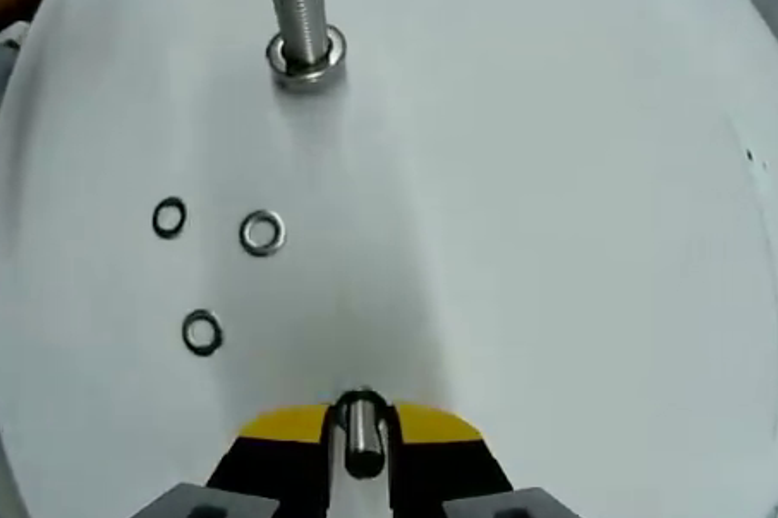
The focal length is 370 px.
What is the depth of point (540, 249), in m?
0.14
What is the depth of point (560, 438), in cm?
12.3
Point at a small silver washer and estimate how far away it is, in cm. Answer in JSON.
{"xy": [260, 218], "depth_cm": 14.6}
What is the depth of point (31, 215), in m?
0.15
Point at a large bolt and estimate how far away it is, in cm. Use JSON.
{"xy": [306, 52], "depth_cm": 13.5}
